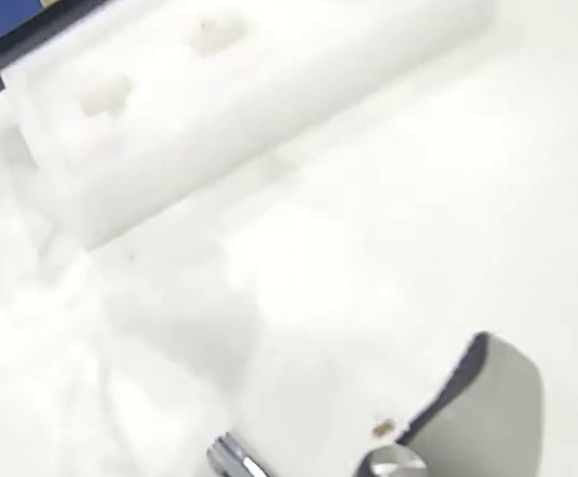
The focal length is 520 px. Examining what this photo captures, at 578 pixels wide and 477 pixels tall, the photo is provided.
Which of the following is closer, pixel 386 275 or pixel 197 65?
pixel 386 275

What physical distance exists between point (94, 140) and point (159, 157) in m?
0.052

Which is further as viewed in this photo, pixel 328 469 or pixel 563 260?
pixel 563 260

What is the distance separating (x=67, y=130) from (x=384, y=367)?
25.1 cm

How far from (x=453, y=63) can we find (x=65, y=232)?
0.269 meters

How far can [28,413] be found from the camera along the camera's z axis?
0.247 meters

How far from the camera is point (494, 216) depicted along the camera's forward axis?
11.42 inches

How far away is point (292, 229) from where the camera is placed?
0.305 metres

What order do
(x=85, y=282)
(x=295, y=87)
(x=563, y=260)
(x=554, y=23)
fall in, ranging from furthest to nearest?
(x=554, y=23) → (x=295, y=87) → (x=85, y=282) → (x=563, y=260)

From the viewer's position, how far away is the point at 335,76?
1.149 ft

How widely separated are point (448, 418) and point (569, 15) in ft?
1.199

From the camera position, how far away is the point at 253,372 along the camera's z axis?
0.250 m

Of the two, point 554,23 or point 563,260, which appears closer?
point 563,260

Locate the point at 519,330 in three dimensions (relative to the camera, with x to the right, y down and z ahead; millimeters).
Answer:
(95, 40, 248)

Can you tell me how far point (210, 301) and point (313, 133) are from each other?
0.133m

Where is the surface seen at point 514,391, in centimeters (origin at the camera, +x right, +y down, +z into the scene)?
(3.5, 2.4, 9.2)

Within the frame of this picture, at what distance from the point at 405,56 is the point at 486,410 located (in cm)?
31.6

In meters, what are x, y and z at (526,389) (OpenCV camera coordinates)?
(0.037, 0.025, 0.093)

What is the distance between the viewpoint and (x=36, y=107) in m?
0.366

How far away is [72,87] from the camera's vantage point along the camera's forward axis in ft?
1.239

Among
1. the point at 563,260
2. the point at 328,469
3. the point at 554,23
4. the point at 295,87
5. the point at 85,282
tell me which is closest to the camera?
the point at 328,469

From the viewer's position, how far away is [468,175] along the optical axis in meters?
0.310

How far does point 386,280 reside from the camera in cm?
27.4
